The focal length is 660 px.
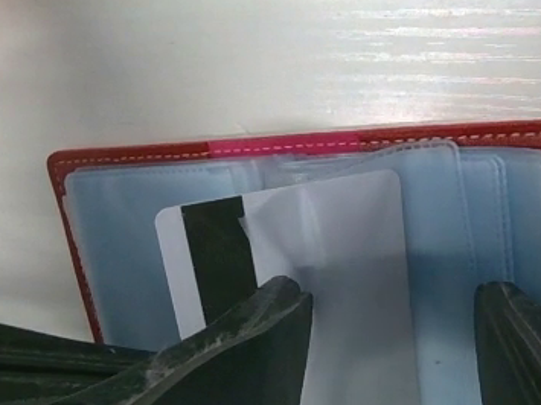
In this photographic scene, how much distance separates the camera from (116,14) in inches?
7.25

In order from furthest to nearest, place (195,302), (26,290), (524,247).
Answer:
(26,290)
(195,302)
(524,247)

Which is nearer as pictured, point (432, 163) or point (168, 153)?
point (432, 163)

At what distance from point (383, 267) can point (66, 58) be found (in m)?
0.109

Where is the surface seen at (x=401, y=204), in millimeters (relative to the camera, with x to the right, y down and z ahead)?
(30, 1, 149)

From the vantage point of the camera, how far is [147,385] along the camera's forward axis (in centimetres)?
8.6

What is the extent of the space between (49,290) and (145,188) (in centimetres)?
6.6

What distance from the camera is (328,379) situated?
0.524 feet

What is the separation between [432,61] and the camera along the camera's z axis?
14.4cm

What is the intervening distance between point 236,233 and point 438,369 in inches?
2.34

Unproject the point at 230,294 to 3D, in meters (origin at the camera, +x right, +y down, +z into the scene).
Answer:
(-0.009, 0.022, 0.162)

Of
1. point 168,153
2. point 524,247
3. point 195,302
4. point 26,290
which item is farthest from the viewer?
point 26,290

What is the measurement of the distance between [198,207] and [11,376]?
0.170ft

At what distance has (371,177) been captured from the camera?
0.488 ft

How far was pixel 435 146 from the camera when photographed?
0.479 ft

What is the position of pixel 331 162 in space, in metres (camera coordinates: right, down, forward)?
(0.015, -0.010, 0.161)

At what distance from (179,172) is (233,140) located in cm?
1.8

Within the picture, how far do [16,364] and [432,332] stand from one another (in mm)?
91

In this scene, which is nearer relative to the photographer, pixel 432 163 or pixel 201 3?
pixel 432 163

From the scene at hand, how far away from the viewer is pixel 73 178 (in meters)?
0.205

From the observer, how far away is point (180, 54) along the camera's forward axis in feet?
0.583

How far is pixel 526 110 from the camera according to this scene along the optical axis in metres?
0.136
